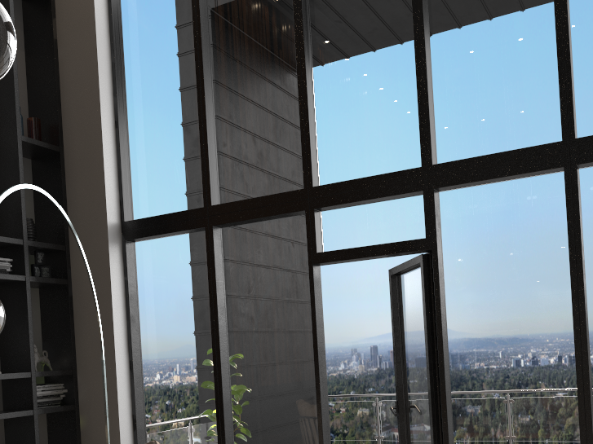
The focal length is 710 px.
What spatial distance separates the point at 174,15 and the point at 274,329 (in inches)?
105

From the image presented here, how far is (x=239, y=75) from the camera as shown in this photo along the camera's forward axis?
18.7 feet

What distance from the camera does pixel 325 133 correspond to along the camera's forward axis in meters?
5.29

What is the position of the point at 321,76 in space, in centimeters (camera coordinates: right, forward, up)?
(18, 537, 101)

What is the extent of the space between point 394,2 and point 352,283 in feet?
61.4

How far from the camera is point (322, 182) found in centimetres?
525

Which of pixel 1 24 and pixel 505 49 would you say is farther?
pixel 505 49

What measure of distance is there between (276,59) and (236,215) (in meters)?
1.17

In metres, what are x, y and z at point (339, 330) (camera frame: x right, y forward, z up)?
(1.43, 23.35, -3.54)

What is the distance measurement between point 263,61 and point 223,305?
184 cm

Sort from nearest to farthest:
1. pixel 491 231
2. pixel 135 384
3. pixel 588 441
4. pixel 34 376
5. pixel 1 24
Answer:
1. pixel 1 24
2. pixel 588 441
3. pixel 491 231
4. pixel 34 376
5. pixel 135 384

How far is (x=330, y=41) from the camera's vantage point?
5374mm

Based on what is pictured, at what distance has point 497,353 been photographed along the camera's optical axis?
14.8 ft

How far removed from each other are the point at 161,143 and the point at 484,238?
2725mm

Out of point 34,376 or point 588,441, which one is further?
point 34,376

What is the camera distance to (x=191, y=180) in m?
5.78

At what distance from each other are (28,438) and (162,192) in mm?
2217

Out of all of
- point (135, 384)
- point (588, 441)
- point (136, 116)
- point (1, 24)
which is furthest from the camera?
point (136, 116)

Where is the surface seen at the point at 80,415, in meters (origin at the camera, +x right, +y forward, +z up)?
(-1.79, 5.67, -1.58)

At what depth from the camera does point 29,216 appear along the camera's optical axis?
6.05 metres

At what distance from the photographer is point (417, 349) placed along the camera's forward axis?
5.06 m

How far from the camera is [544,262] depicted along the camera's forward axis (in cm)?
448
